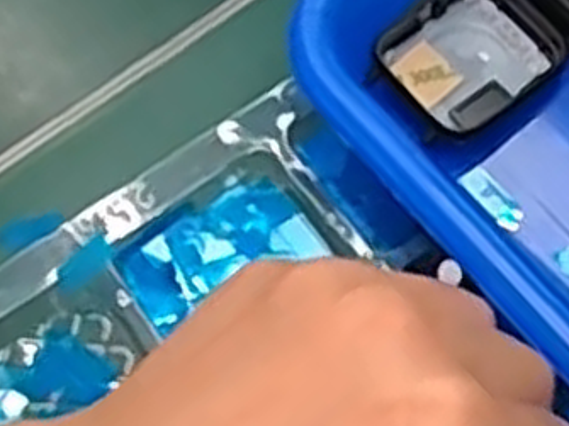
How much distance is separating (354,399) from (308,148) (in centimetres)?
11.7

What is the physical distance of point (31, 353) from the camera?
0.307m

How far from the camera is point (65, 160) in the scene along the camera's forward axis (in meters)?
0.327

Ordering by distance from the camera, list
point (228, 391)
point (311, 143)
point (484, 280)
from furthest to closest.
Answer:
point (311, 143), point (484, 280), point (228, 391)

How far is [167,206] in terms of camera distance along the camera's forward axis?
1.004 ft

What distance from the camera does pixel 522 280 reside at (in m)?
0.283

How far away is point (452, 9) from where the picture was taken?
30.8 centimetres

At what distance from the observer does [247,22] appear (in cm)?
33.8

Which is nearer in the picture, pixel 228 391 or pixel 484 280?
pixel 228 391

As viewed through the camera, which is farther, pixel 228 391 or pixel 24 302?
pixel 24 302

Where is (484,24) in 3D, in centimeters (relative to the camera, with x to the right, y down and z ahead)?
(5.2, -4.9, 30.9)

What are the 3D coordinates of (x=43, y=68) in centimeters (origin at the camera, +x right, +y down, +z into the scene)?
(-6.4, -3.9, 33.2)

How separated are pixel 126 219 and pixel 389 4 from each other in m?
0.084

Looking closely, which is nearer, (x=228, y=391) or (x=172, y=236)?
(x=228, y=391)

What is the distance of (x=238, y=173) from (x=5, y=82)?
69 mm

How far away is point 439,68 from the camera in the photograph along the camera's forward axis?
303 mm

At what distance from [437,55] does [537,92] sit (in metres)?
0.028

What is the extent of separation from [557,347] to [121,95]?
135 millimetres

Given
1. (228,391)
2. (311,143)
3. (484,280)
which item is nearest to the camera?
(228,391)

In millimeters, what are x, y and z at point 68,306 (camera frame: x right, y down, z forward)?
(-53, 23, 304)

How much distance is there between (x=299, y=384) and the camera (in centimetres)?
21.4

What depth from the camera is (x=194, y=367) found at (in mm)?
229

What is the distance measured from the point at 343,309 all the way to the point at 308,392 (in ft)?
0.055
